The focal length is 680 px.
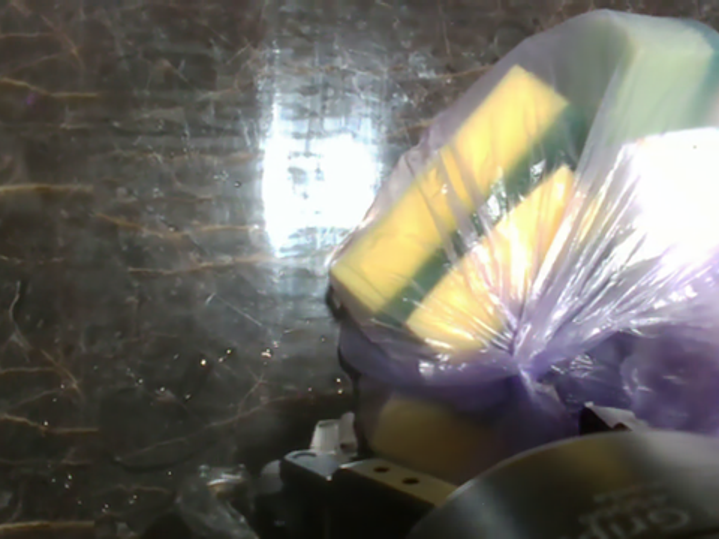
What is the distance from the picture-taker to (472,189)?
0.696 feet

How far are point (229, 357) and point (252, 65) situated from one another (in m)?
0.13

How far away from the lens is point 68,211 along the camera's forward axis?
0.977ft

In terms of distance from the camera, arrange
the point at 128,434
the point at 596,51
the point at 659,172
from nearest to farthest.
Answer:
the point at 659,172 < the point at 596,51 < the point at 128,434

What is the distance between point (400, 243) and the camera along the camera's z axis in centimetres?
21.7

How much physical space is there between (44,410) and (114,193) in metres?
0.10

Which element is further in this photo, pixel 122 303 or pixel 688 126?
pixel 122 303

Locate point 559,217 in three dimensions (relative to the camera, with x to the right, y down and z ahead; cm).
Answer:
(5.9, -1.5, 20.1)

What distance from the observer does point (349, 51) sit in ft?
1.01

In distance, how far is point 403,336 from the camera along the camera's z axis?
0.21 meters

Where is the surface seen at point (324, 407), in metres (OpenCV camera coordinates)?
(-0.016, 0.062, 0.304)

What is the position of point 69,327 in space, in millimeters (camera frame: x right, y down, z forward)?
(-127, 25, 297)

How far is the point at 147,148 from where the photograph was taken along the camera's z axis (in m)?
0.30

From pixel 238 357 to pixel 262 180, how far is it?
8.0 centimetres

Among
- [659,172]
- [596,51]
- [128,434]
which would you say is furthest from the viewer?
[128,434]

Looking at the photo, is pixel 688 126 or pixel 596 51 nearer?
pixel 688 126

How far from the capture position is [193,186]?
30.2cm

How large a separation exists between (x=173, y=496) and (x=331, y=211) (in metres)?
0.14

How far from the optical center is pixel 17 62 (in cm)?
29.8

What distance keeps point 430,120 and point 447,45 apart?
0.116 ft

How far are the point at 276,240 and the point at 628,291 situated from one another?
0.16 meters

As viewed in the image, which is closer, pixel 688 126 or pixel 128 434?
pixel 688 126

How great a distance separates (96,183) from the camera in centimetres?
29.9
